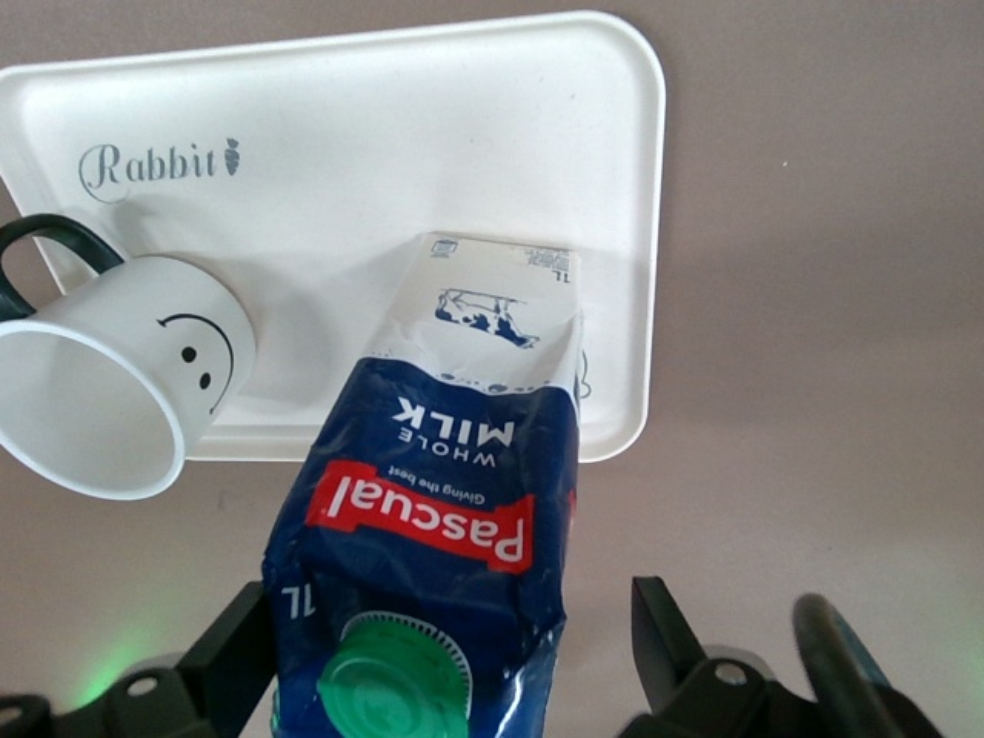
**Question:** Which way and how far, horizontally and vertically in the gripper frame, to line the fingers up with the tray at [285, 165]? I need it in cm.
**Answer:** Left by 8.5 centimeters and up by 14.1 centimeters.

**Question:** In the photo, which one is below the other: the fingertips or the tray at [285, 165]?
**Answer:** The fingertips.

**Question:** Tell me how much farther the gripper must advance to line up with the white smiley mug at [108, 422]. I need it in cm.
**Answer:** 12.9 centimeters.

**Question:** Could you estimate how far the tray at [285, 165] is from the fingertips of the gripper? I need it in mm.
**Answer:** 207 millimeters.

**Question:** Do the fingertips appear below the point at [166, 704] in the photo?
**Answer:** No.

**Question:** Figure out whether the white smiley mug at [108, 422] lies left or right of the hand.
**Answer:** Left.

